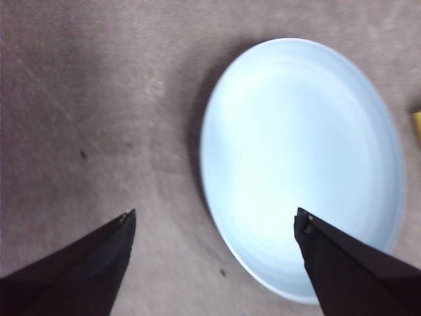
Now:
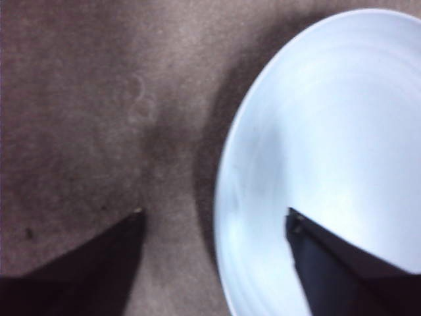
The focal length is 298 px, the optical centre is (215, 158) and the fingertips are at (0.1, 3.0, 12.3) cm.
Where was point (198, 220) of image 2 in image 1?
[188, 161]
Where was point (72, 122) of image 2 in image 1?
[111, 88]
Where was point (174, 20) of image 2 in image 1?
[175, 36]
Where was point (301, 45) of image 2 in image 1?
[251, 56]
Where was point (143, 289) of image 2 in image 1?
[152, 201]
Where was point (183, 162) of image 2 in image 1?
[180, 122]
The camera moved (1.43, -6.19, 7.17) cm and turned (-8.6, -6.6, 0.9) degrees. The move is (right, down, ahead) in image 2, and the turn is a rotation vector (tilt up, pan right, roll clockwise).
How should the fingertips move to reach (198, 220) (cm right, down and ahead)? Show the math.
Match in image 1: (188, 161)
Lens distortion: small
Corrected for the turn = (188, 161) rotated by (8.6, 6.6, -0.9) degrees = (222, 116)
Disparity in y = 116 - 220 = -104 px
Pixels from centre = 116 - 158 = -42 px
Depth = (focal length * move down - pixels from centre * move ahead) / disparity = (298 * (-6.19) - (-42) * 7.17) / (-104) = (-1844.62 - (-301.14)) / (-104) = -1543.48 / (-104) = 14.8 cm
Right of the camera = (x - centre x) * depth / focal length = (198 - 215) * 14.8 / 298 = -0.8 cm
Down from the camera = (y - centre y) * depth / focal length = (220 - 158) * 14.8 / 298 = 3.1 cm
From the fingertips = (right, down, depth) - fingertips = (-0.8, 3.1, 14.8) - (0.1, 3.0, 12.3) = (-0.9, 0.1, 2.5) cm
Between the fingers? no
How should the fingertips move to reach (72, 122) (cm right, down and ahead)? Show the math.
Match in image 1: (111, 88)
Lens distortion: small
Corrected for the turn = (111, 88) rotated by (8.6, 6.6, -0.9) degrees = (143, 43)
Disparity in y = 43 - 122 = -79 px
Pixels from centre = 43 - 158 = -115 px
Depth = (focal length * move down - pixels from centre * move ahead) / disparity = (298 * (-6.19) - (-115) * 7.17) / (-79) = (-1844.62 - (-824.55)) / (-79) = -1020.07 / (-79) = 12.9 cm
Right of the camera = (x - centre x) * depth / focal length = (72 - 215) * 12.9 / 298 = -6.2 cm
Down from the camera = (y - centre y) * depth / focal length = (122 - 158) * 12.9 / 298 = -1.6 cm
From the fingertips = (right, down, depth) - fingertips = (-6.2, -1.6, 12.9) - (0.1, 3.0, 12.3) = (-6.3, -4.6, 0.6) cm
Between the fingers? no
